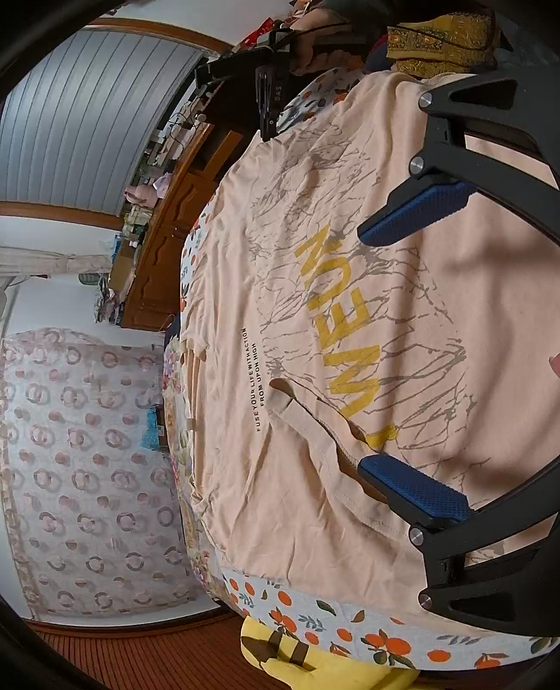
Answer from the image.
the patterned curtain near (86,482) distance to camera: 127.2 cm
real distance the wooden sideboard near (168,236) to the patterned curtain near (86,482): 172.9 cm
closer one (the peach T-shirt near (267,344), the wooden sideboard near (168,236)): the peach T-shirt
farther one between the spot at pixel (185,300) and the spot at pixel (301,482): the spot at pixel (185,300)
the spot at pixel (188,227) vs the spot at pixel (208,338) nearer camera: the spot at pixel (208,338)
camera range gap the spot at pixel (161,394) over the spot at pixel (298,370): 173.5 cm
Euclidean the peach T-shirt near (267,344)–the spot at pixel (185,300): 25.7 cm
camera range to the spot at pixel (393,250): 14.8 cm
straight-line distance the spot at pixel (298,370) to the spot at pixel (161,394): 204.7 cm
